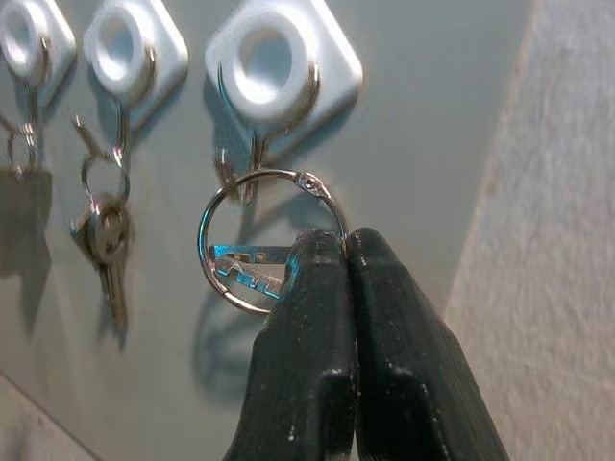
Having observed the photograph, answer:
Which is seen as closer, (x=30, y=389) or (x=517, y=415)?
(x=517, y=415)

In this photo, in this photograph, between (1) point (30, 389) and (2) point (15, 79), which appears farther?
(1) point (30, 389)

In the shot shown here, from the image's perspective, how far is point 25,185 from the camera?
0.554 feet

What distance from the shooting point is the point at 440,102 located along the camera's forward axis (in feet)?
0.288

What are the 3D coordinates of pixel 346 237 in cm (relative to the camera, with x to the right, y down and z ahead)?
(1.0, 0.4, 10.1)

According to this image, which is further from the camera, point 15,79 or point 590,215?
point 15,79

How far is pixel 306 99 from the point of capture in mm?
99

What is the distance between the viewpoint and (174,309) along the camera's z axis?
143 millimetres

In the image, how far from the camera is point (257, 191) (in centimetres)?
11.7

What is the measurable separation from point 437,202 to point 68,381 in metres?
0.196

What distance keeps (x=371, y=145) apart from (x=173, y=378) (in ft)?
0.377

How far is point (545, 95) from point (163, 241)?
12.2 centimetres

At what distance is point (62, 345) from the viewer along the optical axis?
7.38 inches

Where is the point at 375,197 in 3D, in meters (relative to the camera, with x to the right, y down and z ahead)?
(0.017, -0.006, 0.098)

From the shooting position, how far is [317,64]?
9.8 cm

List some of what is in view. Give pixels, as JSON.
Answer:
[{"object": "key ring", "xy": [260, 240]}]

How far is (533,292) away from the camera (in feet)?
0.284
